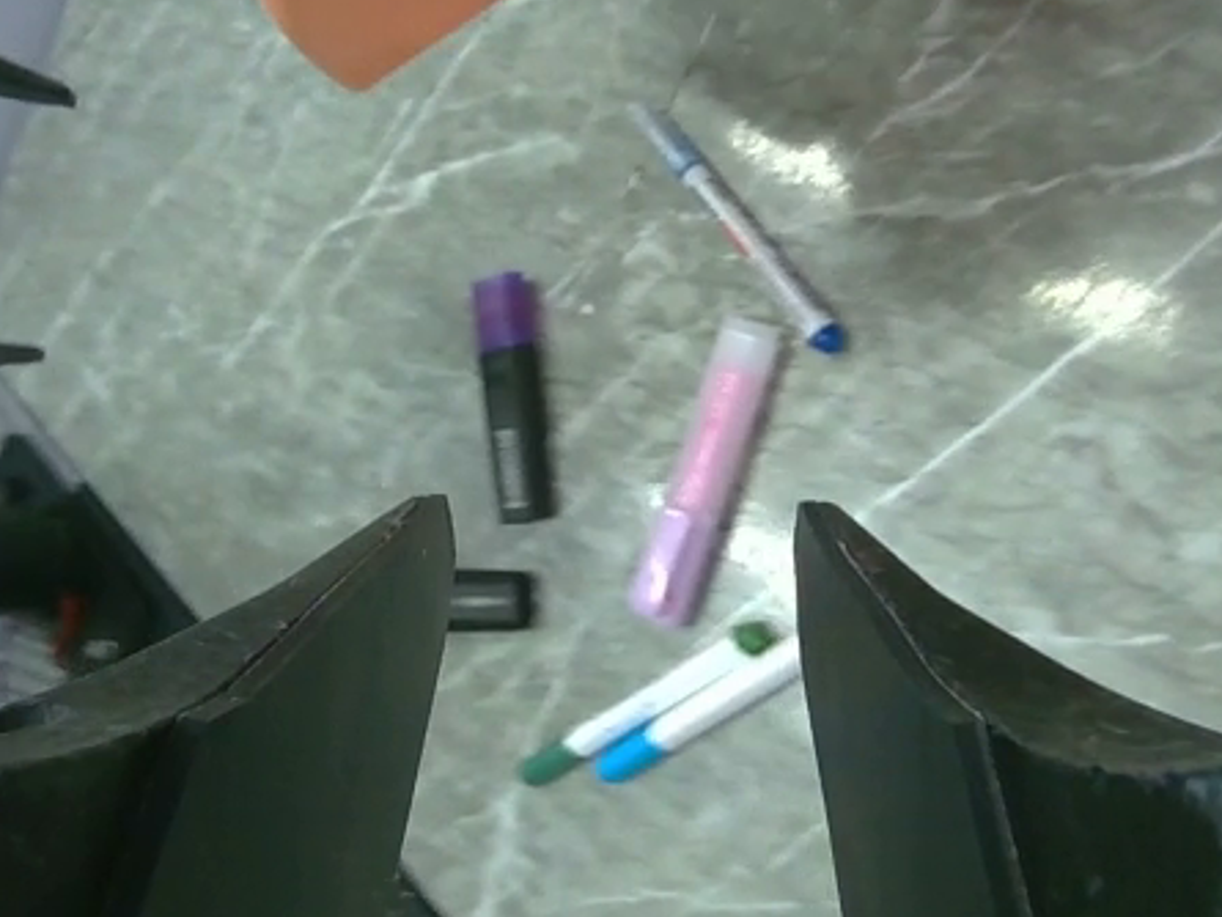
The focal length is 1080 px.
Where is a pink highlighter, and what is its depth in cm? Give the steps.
Location: (668, 586)
Endpoints: (656, 619), (756, 325)
Apparent size = sqrt((756 - 656)^2 + (619 - 325)^2) = 311 px
Actual size ≈ 11.3 cm
Depth = focal length * actual size / apparent size = 1080 * 11.3 / 311 = 39.2 cm
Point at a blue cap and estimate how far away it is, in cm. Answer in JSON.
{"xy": [630, 753], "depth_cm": 40.4}
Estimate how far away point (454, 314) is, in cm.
49.2
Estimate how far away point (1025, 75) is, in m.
0.360
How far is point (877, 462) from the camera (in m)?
0.373
